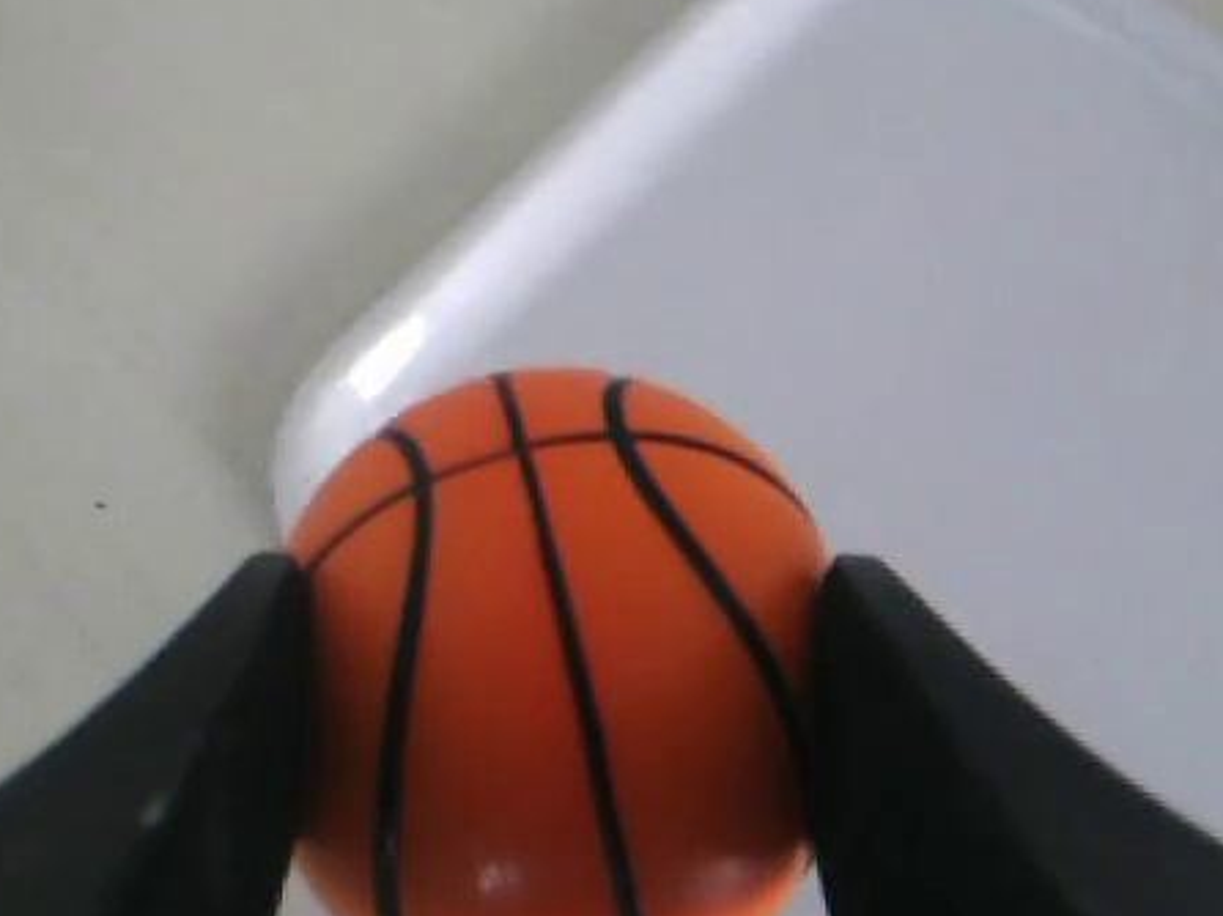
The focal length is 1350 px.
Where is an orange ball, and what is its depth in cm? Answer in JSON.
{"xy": [552, 684], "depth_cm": 10.4}
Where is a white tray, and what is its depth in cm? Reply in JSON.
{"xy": [1068, 300], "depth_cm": 25.1}
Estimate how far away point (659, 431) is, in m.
0.12
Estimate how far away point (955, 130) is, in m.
0.27
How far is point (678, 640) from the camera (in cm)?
10.7
